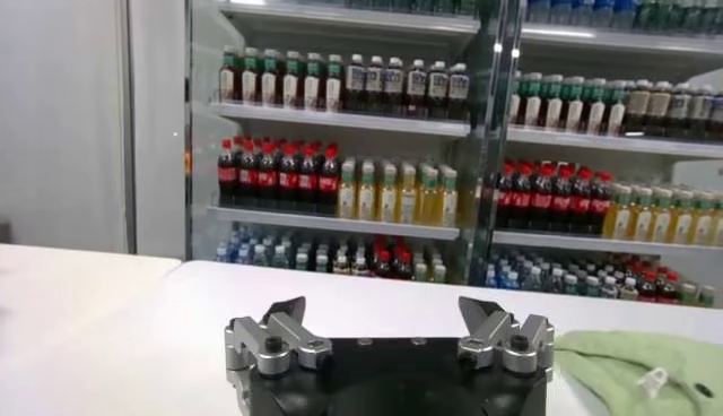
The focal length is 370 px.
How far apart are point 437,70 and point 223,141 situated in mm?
776

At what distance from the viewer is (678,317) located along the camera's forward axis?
1.832 feet

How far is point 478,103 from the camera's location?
1.21 meters

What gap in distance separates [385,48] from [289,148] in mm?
571

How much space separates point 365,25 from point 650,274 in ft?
4.42

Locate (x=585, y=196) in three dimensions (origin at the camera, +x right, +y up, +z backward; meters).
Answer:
(0.787, 0.063, -1.301)

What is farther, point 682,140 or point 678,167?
point 678,167

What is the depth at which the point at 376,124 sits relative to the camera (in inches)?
49.16

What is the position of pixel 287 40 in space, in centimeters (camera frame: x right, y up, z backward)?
(-30.0, 70.2, -150.0)

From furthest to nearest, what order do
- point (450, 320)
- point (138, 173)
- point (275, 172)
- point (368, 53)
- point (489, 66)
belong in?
point (138, 173) → point (368, 53) → point (275, 172) → point (489, 66) → point (450, 320)

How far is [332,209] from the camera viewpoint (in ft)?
4.35

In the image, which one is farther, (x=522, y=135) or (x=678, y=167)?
(x=678, y=167)

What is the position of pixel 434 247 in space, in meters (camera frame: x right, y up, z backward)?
(0.296, -0.133, -1.521)

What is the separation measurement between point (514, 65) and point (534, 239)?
22.73 inches

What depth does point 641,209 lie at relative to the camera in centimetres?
129.6

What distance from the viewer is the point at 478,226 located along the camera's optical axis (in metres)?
1.21

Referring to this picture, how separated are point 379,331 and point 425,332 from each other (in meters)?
0.06

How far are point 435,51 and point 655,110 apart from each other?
2.634ft

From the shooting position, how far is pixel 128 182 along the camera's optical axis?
1.87 meters

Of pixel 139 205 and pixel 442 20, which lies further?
pixel 139 205

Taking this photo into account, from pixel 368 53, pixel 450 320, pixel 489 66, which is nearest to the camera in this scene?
pixel 450 320

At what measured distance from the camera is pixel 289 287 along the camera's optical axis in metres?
0.55

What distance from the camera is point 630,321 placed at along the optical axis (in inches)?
20.84
